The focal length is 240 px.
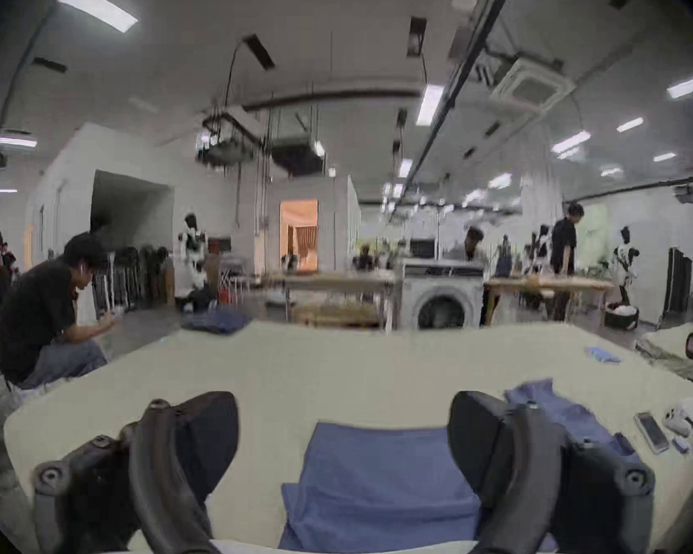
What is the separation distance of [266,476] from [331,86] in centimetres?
686.2

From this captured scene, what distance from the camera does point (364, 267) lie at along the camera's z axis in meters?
2.95

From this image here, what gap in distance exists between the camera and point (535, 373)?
21.75 inches

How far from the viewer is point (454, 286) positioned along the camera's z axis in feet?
4.87

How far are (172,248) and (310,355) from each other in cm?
478.0

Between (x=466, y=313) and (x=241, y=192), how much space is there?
6.16m

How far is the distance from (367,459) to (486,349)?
670mm

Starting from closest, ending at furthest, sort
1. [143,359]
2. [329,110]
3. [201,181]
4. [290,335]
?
1. [143,359]
2. [290,335]
3. [201,181]
4. [329,110]

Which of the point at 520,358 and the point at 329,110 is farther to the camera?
the point at 329,110

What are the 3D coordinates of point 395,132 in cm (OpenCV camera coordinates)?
(175.0, -507.3, 722.9)

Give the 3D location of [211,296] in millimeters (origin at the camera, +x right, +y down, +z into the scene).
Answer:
(-2127, 292, 3350)

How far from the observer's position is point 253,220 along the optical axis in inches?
229.75

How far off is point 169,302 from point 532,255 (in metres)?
7.41

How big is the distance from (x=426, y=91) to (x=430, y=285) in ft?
10.72

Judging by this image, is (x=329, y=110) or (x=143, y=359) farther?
(x=329, y=110)

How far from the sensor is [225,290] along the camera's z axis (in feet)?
13.72

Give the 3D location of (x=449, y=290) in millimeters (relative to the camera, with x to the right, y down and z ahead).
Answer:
(694, 88, 1492)

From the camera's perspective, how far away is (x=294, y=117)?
6256 mm

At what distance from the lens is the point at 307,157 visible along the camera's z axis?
17.178 feet

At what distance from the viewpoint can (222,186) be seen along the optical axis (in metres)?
5.39

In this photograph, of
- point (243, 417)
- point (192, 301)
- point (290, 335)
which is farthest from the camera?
point (192, 301)

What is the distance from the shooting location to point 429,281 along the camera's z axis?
149.8cm

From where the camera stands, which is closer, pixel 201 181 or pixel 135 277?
pixel 135 277
